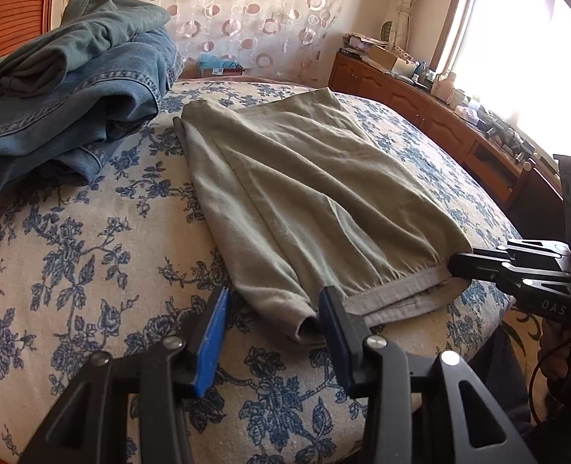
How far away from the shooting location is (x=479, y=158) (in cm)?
104.9

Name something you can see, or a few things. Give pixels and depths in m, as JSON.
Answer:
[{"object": "bed", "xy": [71, 264], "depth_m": 0.114}]

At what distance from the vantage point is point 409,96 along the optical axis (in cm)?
135.8

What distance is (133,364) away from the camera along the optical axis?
6.5cm

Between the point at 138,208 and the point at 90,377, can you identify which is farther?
the point at 138,208

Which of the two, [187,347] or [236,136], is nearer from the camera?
[187,347]

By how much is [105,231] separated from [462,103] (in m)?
1.902

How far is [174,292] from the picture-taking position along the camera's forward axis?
124 mm

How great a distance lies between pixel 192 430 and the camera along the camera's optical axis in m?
0.080

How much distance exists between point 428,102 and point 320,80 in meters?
1.143

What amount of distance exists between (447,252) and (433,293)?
0.124 feet

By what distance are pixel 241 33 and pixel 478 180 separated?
6.413 feet

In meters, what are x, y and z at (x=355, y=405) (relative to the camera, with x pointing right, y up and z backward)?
(0.036, -0.087, -0.103)

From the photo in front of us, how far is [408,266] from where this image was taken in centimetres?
16.1

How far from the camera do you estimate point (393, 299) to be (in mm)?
144

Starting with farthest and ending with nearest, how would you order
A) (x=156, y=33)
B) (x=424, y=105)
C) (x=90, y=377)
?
(x=424, y=105) > (x=156, y=33) > (x=90, y=377)

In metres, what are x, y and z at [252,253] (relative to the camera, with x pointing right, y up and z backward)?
(-0.018, -0.012, -0.139)

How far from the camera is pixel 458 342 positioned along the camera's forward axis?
0.450ft
